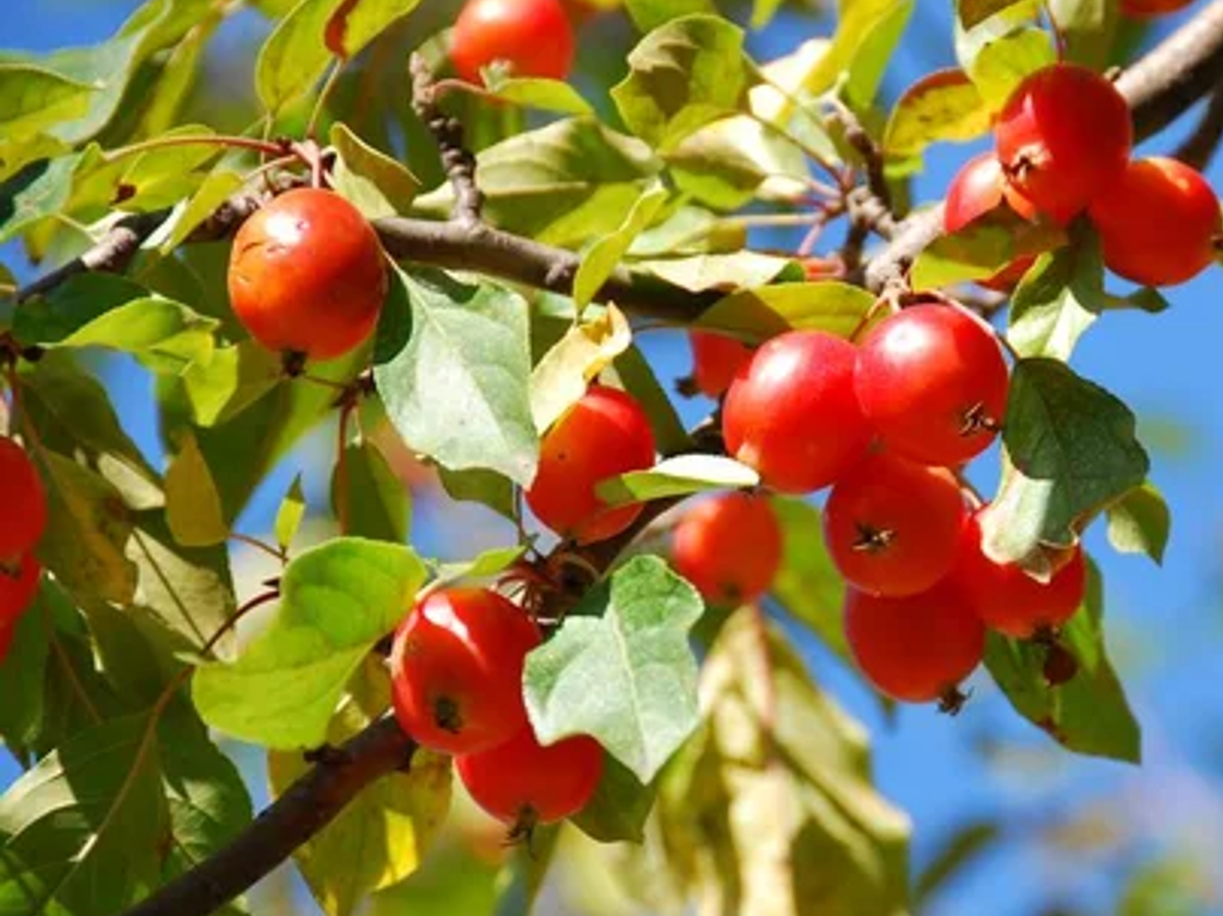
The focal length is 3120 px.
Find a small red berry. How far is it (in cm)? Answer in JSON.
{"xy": [462, 668], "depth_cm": 39.0}
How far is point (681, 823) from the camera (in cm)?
55.6
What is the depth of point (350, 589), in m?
0.398
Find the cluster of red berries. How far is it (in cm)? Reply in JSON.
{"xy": [875, 489], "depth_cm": 41.2}
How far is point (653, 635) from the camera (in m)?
0.377
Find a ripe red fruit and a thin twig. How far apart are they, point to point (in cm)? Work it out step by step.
Ripe red fruit: at (308, 274), depth ≈ 39.8 cm
Thin twig: at (447, 141), depth ≈ 45.3 cm
Offset across the image ≈ 2.6 cm
Depth offset = 45.3 - 39.8 = 5.5 cm
Distance = sqrt(offset across the image^2 + depth offset^2) = sqrt(2.6^2 + 5.5^2) = 6.1 cm
